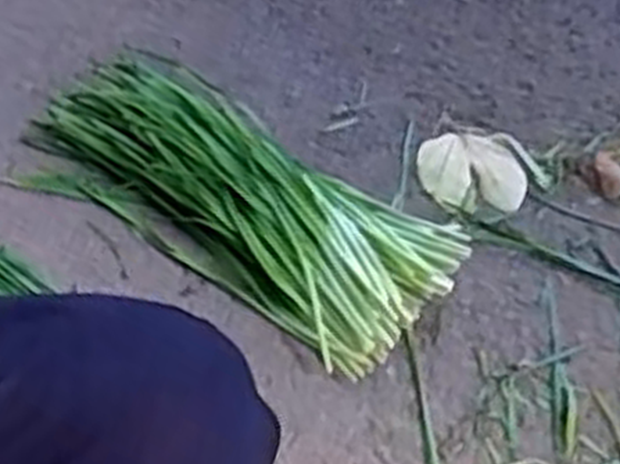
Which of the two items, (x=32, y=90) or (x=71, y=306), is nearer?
(x=71, y=306)

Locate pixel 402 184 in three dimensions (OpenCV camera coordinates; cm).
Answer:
(8.7, -4.5, 104.4)

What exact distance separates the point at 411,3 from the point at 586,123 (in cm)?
26.0

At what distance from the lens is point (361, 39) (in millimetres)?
1194

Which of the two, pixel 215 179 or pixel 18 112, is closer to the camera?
pixel 215 179

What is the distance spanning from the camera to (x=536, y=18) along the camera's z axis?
1238mm

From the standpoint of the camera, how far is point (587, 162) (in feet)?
3.53

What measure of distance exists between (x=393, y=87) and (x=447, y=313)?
304mm

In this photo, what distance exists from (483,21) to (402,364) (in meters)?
0.50

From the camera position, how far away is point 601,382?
907 mm

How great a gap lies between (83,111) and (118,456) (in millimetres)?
761

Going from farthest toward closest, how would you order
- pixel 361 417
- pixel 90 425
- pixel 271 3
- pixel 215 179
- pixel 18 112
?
pixel 271 3
pixel 18 112
pixel 215 179
pixel 361 417
pixel 90 425

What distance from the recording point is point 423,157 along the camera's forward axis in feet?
3.53

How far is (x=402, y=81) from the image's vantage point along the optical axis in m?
1.16

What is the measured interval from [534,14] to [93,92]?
507 mm

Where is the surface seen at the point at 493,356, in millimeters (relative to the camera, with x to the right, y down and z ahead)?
(150, 103, 918)

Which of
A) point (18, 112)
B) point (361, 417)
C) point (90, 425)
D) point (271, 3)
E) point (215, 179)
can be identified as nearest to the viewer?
point (90, 425)

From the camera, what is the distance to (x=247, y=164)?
965 mm

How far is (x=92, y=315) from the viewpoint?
35.6 cm

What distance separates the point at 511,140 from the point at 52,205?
451mm

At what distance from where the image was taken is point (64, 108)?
42.34 inches

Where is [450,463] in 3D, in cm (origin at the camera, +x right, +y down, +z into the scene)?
(10.6, 17.6, 84.5)

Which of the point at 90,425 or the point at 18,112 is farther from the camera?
the point at 18,112
